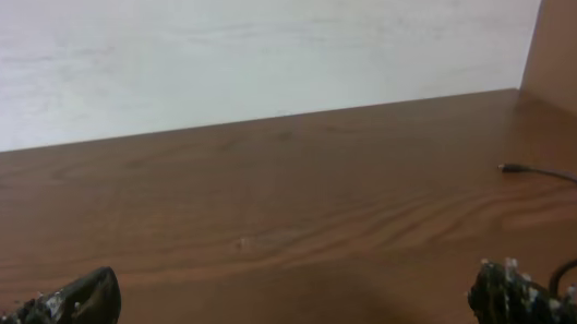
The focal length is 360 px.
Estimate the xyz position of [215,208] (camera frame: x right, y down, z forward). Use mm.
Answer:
(-82, 53, 397)

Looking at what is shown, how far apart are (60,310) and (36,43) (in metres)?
0.580

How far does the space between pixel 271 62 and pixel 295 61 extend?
39mm

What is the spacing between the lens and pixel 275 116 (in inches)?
24.33

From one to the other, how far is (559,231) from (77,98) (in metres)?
0.651

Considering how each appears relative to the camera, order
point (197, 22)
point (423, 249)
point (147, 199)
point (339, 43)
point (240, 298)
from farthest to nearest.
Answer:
point (339, 43)
point (197, 22)
point (147, 199)
point (423, 249)
point (240, 298)

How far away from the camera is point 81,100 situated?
56.0 centimetres

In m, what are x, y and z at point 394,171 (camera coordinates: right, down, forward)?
(0.131, 0.012, 0.437)

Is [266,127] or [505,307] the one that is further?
[266,127]

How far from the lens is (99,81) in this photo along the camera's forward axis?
550 millimetres

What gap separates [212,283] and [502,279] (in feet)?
0.870

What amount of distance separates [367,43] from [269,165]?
0.276m

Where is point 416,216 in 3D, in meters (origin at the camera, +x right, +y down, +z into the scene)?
(0.131, 0.056, 0.361)

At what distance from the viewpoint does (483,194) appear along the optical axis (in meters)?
0.384

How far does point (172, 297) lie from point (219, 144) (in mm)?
275

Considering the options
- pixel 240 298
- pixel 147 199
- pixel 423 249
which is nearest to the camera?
pixel 240 298

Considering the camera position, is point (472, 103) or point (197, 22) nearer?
point (197, 22)

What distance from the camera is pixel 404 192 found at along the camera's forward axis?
15.67 inches

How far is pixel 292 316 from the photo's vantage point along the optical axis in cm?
27.2

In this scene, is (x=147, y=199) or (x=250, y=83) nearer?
(x=147, y=199)

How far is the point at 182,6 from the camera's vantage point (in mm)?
518

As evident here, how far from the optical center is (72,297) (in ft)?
0.252

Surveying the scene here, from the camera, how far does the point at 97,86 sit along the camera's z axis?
0.554 m
